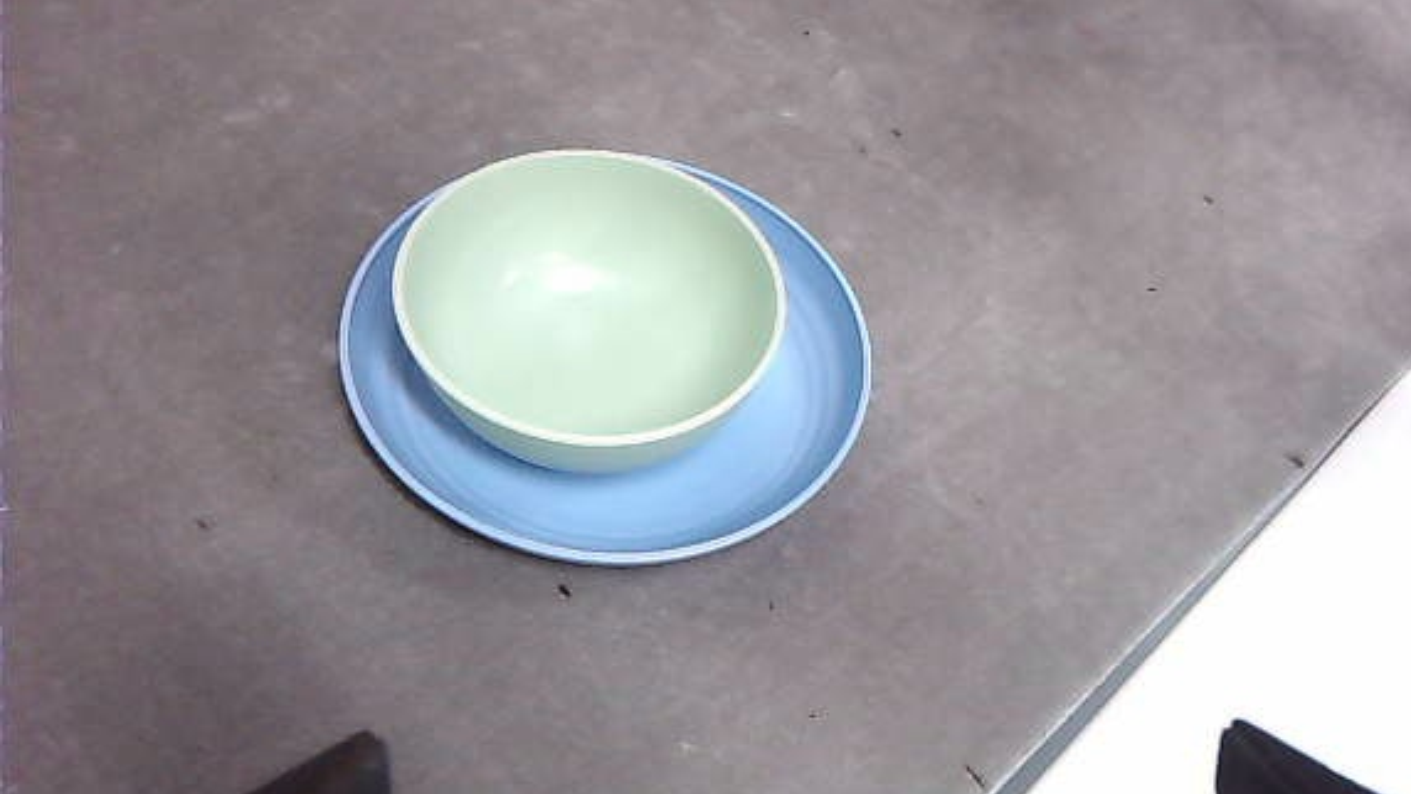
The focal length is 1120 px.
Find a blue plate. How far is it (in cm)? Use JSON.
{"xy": [686, 506], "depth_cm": 42.1}
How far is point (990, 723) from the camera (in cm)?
40.1
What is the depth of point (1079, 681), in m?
0.42
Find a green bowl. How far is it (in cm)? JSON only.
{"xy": [588, 302], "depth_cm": 46.5}
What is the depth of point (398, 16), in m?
0.55
